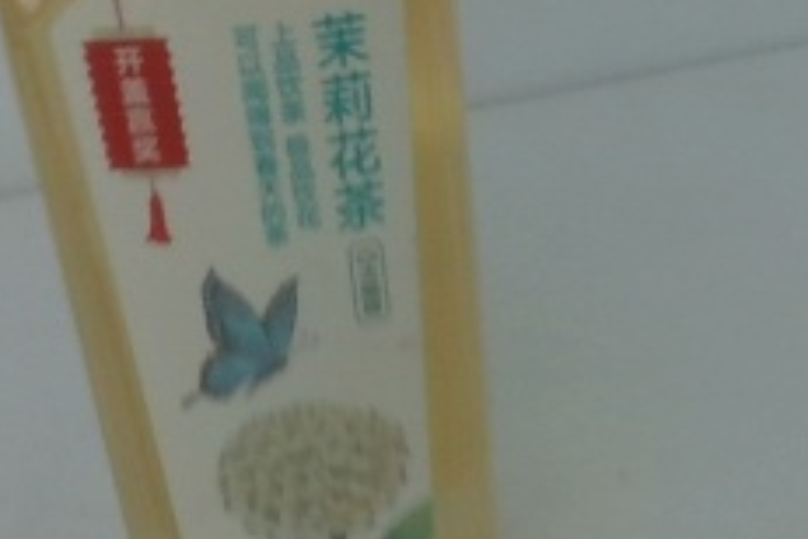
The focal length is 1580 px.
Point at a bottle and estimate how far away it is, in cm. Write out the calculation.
Pixel: (271, 271)
Opposite edges: (65, 269), (470, 234)
Span in the image = sqrt((470 - 65)**2 + (269 - 234)**2) = 407 px
Physical span ~ 5.6 cm
Distance from the camera = focal length * physical span / span in the image = 1580 * 5.6 / 407 = 21.7 cm
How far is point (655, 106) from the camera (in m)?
0.445
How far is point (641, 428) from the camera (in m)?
0.321
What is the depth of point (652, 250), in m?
0.379
